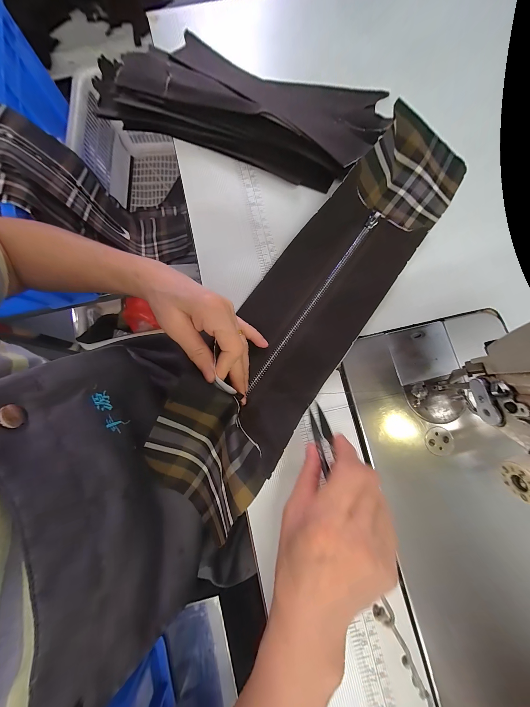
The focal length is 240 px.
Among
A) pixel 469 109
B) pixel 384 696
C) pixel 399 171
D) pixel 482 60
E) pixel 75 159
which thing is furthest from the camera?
pixel 469 109

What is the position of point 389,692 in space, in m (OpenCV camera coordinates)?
(0.102, 0.278, 0.193)

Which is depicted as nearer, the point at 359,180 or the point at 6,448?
the point at 6,448

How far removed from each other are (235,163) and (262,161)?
0.108 ft

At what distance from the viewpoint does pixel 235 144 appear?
0.278 metres

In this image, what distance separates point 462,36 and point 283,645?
91.0 cm

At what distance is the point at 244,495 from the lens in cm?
17.4

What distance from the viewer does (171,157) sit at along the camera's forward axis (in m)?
0.583

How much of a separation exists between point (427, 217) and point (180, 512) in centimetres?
43.0

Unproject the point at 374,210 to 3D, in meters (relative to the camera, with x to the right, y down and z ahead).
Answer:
(0.127, -0.166, 0.273)

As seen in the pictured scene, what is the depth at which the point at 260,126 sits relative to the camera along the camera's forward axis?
0.269m

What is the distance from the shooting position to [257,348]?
9.41 inches

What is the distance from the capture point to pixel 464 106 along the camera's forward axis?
20.84 inches

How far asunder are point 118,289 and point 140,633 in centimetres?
28.8

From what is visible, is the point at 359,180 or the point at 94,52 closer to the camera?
the point at 359,180

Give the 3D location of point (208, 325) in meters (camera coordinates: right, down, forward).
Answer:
(-0.045, -0.022, 0.186)

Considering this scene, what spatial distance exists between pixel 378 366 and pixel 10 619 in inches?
12.31

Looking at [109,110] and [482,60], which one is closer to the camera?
[109,110]

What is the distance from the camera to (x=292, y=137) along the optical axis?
0.265m

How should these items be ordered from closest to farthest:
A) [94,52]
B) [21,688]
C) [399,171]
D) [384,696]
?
[21,688]
[384,696]
[399,171]
[94,52]

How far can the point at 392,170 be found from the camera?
0.891 feet

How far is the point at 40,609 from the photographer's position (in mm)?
116

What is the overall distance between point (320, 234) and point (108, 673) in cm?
38.9
